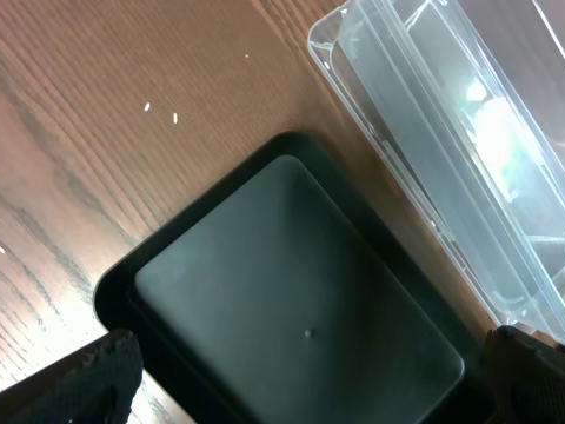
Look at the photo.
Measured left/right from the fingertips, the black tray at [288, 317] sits 1.7 centimetres left.
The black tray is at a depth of 30.2 centimetres.
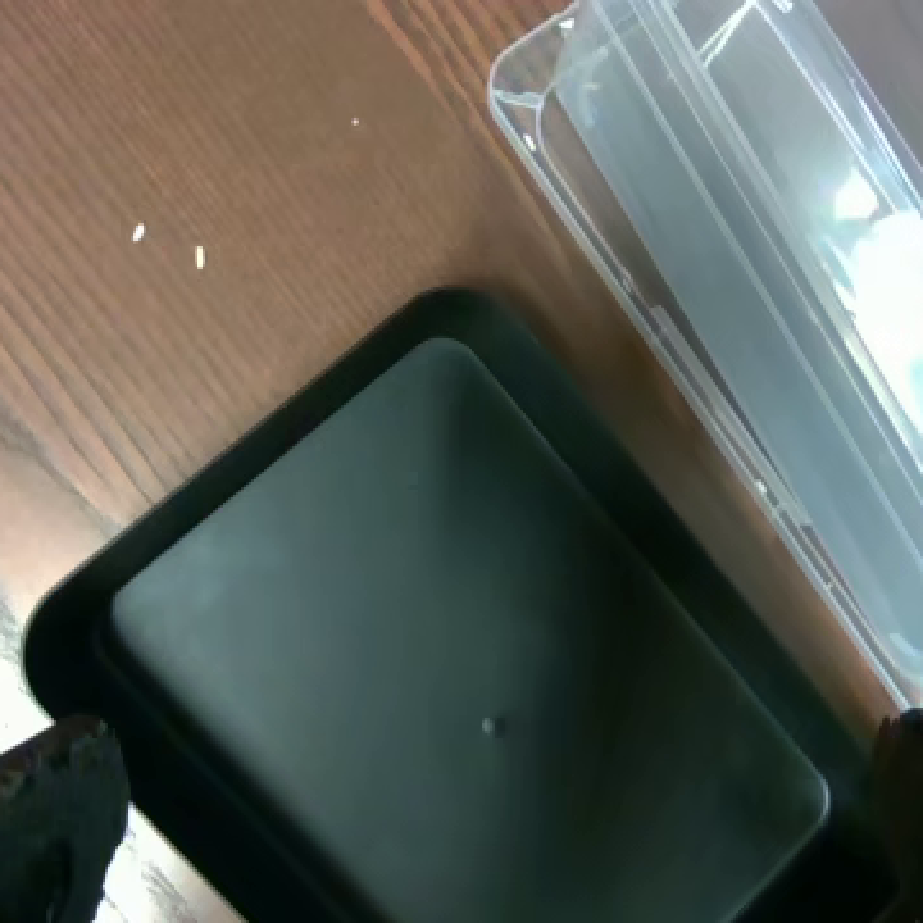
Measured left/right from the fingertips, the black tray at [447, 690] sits 1.7 centimetres left.
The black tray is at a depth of 30.2 centimetres.
